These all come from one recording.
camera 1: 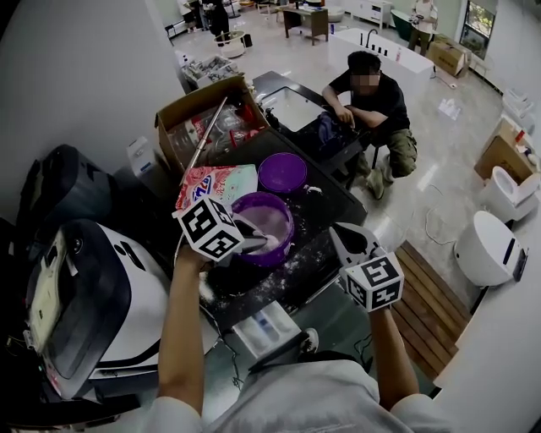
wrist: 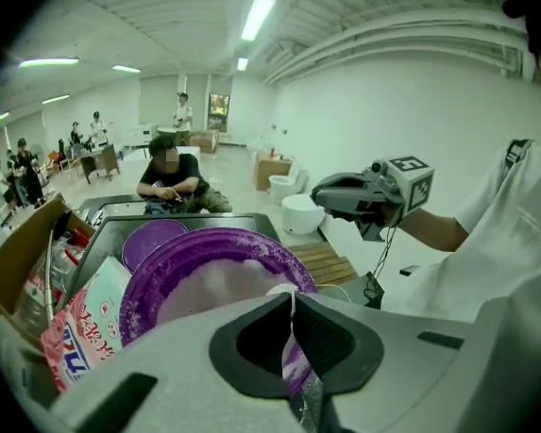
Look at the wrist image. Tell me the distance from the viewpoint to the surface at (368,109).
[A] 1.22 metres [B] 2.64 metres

[A] 1.22 metres

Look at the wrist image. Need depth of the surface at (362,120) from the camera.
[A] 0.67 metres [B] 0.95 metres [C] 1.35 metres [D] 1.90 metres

[C] 1.35 metres

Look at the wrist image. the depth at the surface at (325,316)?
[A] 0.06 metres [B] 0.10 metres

[A] 0.06 metres

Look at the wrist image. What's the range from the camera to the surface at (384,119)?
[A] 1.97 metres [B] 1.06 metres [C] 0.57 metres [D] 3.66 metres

[B] 1.06 metres

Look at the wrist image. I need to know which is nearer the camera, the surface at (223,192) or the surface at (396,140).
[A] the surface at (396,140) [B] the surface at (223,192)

[A] the surface at (396,140)

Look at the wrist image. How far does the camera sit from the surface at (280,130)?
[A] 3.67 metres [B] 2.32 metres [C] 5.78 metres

[A] 3.67 metres

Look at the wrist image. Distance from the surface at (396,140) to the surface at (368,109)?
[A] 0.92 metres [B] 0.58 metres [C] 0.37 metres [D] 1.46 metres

[B] 0.58 metres

